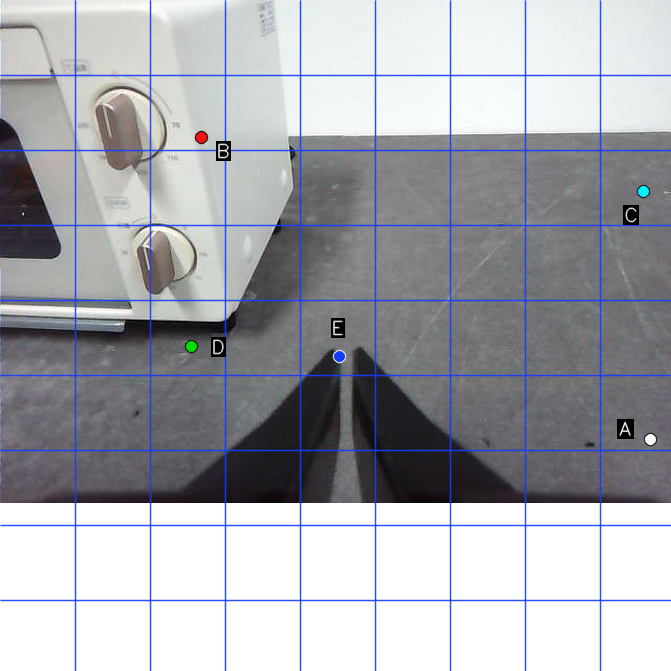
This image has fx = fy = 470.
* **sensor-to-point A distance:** 0.246 metres.
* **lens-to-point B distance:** 0.242 metres.
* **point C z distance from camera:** 0.508 metres.
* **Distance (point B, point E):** 0.159 metres.
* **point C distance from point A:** 0.348 metres.
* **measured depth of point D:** 0.320 metres.
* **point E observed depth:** 0.307 metres.
